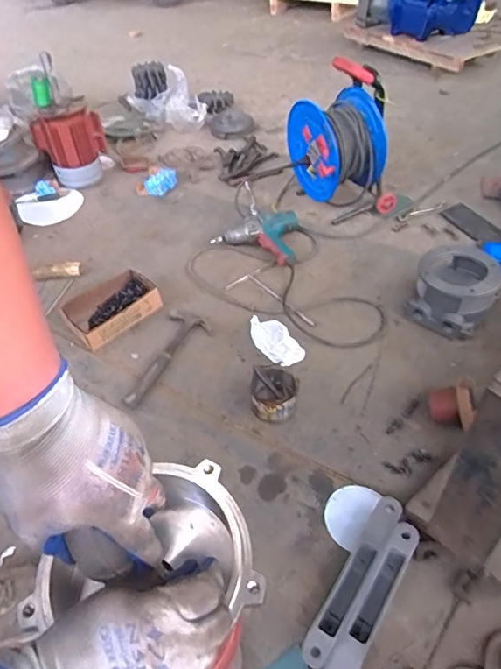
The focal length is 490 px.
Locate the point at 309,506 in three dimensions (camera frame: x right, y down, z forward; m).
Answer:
(0.113, 0.331, 0.944)

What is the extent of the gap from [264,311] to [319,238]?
0.357m

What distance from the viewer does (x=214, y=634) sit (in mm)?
338

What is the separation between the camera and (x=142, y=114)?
2125 mm

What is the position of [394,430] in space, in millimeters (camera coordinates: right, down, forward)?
(310, 206, 1056)

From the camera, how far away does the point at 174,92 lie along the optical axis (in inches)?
81.91

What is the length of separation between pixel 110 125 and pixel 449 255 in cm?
155.6

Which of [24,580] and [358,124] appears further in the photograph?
[358,124]

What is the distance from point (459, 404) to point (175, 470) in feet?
2.377

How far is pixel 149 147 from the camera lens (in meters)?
2.042

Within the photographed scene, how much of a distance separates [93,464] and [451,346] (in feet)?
3.553

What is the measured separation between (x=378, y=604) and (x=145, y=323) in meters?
0.827

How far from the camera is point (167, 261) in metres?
1.502

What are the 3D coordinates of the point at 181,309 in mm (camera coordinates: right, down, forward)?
(-187, -67, 1334)

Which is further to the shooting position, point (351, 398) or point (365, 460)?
point (351, 398)

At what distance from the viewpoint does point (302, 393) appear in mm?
1134

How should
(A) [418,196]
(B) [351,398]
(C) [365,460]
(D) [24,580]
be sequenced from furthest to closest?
(A) [418,196]
(B) [351,398]
(C) [365,460]
(D) [24,580]

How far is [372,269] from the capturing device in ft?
4.666

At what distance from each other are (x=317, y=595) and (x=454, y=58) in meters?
2.421

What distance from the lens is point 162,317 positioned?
1.310 metres

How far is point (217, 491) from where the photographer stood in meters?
0.497

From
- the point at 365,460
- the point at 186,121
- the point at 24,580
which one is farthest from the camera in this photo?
the point at 186,121

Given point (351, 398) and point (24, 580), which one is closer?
point (24, 580)
